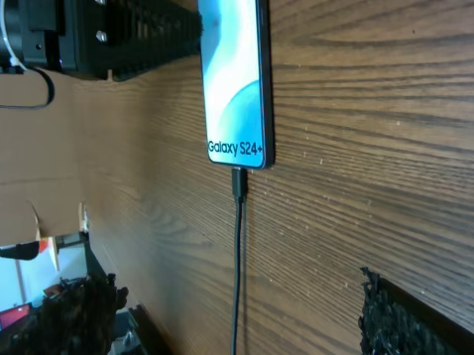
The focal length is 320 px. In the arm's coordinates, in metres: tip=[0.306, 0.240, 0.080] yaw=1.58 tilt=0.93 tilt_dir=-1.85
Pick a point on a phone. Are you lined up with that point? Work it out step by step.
Phone: at (236, 33)
Going straight down, the gripper lands at: (399, 226)
Error right in the picture ≈ -0.115 m
Error up in the picture ≈ 0.102 m
Picture right, in the arm's axes = (cos(yaw), sin(yaw)) = (cos(1.58), sin(1.58)) = (-0.009, 1.000)
Picture up, in the arm's axes = (-sin(yaw), cos(yaw)) = (-1.000, -0.009)
Move = error right × picture right + error up × picture up = -0.115 × (-0.009, 1.000) + 0.102 × (-1.000, -0.009) = (-0.101, -0.116) m
New position = tip + move = (0.306, 0.240) + (-0.101, -0.116) = (0.205, 0.124) m
Length of the move = √((-0.101)² + (-0.116)²) = 0.154 m
Lined up (within 0.02 m)? 0.154 ≥ 0.02, so no
